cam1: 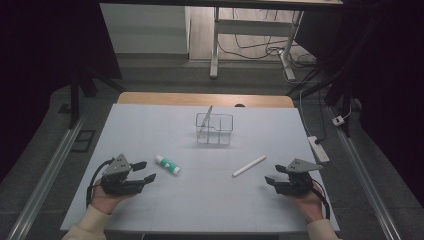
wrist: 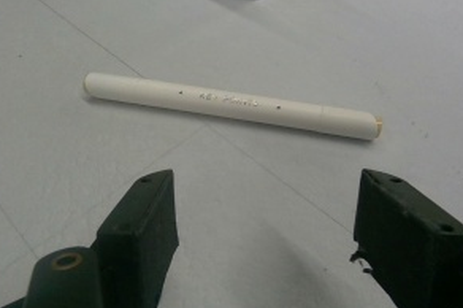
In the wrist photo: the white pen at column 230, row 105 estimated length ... 0.15 m
